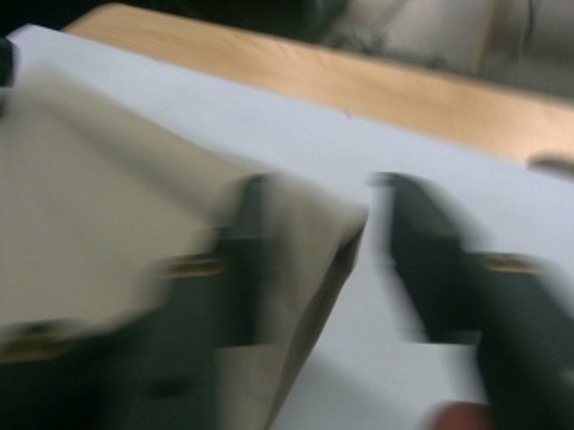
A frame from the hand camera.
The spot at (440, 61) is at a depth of 59.6 inches.
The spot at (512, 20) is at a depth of 57.8 inches.
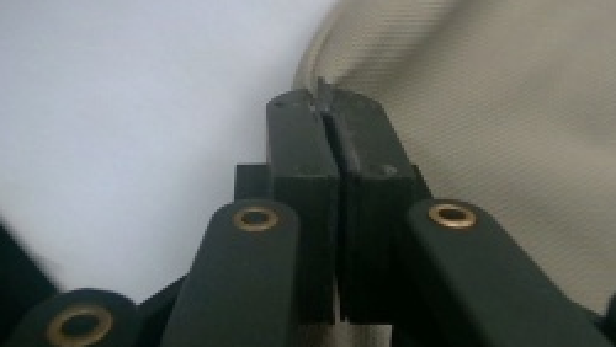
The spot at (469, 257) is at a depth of 2.6 inches.
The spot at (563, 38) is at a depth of 6.5 inches.
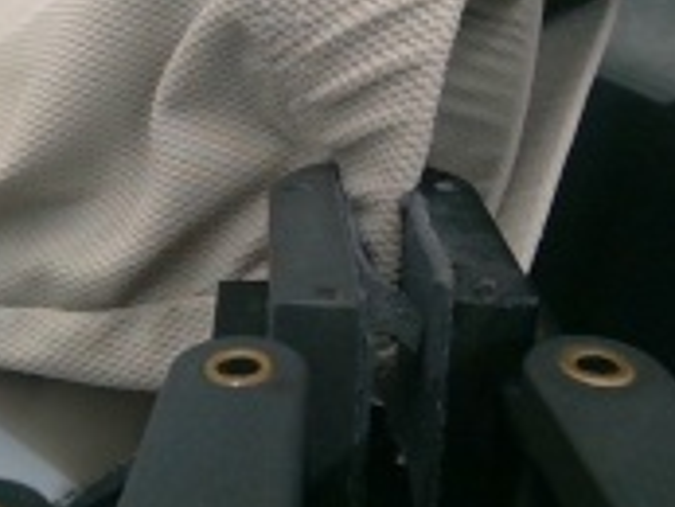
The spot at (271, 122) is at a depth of 4.8 inches.
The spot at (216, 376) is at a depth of 2.8 inches.
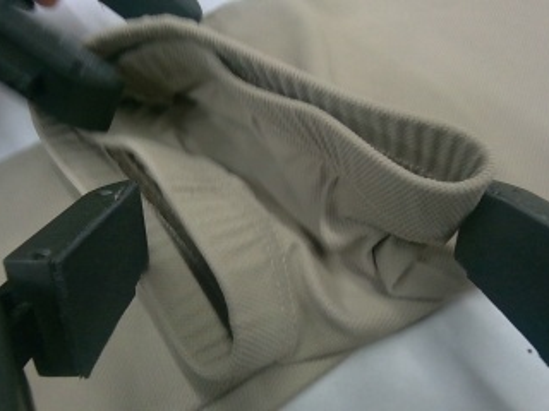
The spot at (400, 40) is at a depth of 6.4 inches.
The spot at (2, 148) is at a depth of 6.7 inches.
